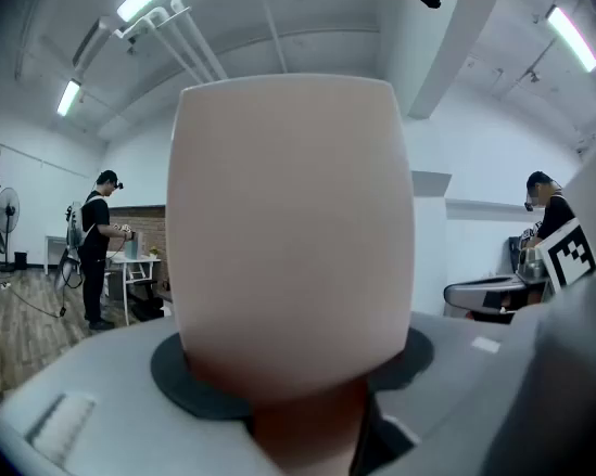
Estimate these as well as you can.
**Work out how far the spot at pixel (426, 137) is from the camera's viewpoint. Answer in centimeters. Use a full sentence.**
In this image, the depth of the spot at pixel (426, 137) is roughly 97.1cm.

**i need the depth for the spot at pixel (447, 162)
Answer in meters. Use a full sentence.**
The depth of the spot at pixel (447, 162) is 0.939m.

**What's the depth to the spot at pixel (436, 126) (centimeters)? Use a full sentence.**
From where the picture was taken, the spot at pixel (436, 126) is about 95.6cm away.

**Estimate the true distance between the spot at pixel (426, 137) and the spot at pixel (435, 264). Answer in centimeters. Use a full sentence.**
distance from the spot at pixel (426, 137) to the spot at pixel (435, 264) is roughly 102.8cm

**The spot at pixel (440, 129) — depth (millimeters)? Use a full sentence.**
The spot at pixel (440, 129) lies at roughly 951mm from the camera.

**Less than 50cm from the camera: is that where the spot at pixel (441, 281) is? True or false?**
false

